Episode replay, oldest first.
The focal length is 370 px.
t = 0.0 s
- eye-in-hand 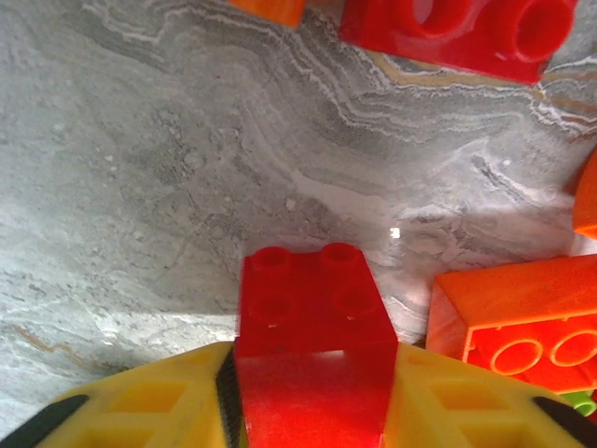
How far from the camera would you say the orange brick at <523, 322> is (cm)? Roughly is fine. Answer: 8
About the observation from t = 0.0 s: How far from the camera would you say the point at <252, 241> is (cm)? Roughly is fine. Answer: 9
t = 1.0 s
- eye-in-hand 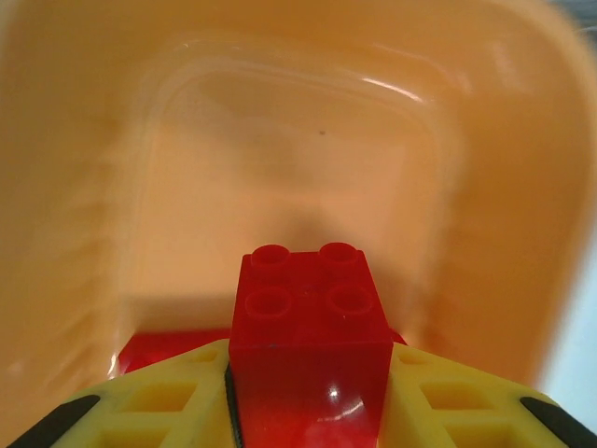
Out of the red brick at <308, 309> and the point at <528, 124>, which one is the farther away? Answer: point at <528, 124>
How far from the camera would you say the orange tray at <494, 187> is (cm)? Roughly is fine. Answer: 14
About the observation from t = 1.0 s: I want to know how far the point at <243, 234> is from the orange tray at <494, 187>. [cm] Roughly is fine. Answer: 10
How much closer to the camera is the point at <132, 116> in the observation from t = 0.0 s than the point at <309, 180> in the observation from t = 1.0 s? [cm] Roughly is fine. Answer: 8
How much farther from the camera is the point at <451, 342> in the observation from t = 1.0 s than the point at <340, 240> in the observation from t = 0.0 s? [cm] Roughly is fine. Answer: 6
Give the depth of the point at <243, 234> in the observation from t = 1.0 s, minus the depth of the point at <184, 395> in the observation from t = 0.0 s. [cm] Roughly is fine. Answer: 9
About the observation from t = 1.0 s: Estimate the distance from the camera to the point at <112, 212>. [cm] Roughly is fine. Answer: 14
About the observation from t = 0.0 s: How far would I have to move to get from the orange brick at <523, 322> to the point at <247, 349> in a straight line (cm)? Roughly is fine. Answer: 6
